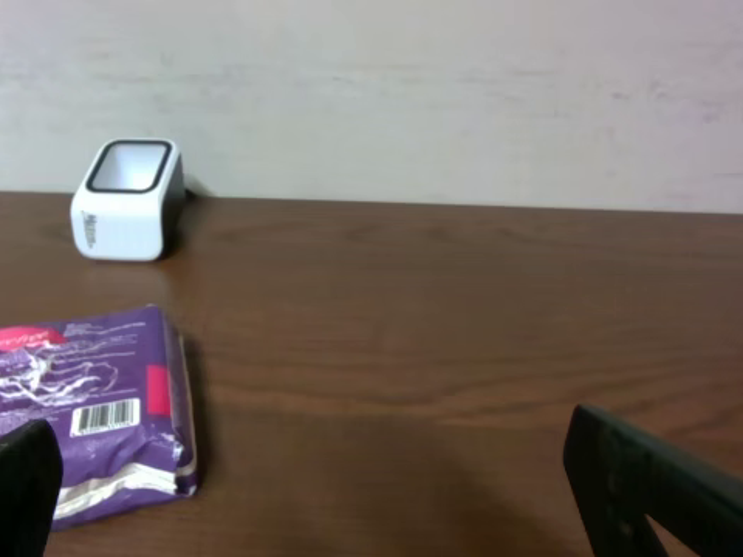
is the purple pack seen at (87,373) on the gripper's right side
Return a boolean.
false

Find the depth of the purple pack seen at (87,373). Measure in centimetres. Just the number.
26.7

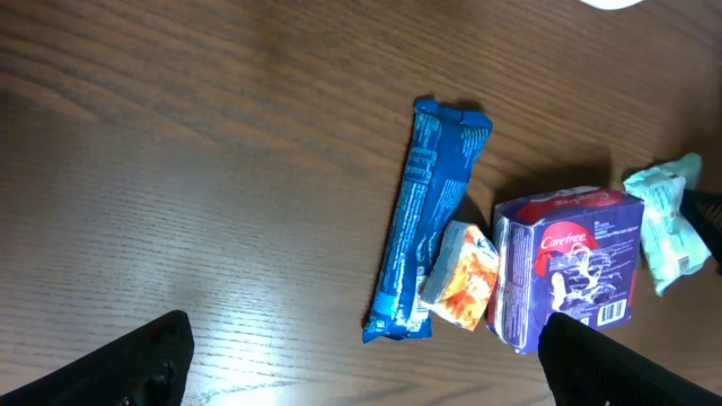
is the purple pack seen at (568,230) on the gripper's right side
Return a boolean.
true

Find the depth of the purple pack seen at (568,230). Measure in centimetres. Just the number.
27.9

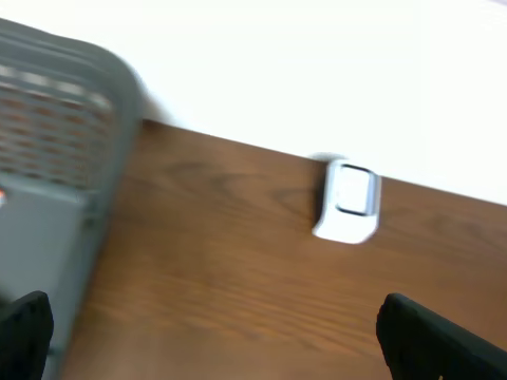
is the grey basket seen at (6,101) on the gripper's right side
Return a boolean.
false

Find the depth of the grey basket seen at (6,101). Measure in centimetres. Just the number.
37.0

